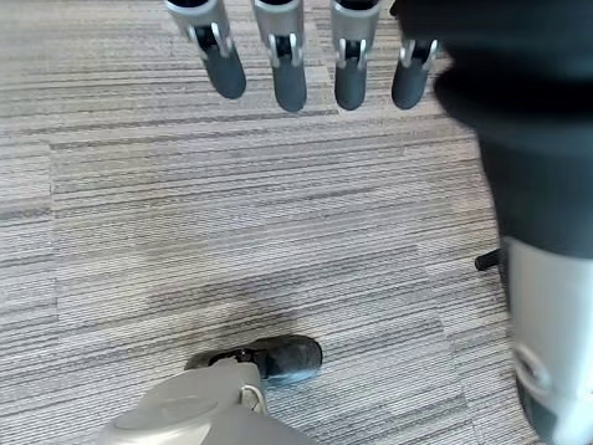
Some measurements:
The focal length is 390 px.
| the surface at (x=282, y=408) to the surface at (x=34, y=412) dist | 0.324 m |
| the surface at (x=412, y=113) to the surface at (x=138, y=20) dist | 0.557 m |
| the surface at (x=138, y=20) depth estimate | 0.793 m |
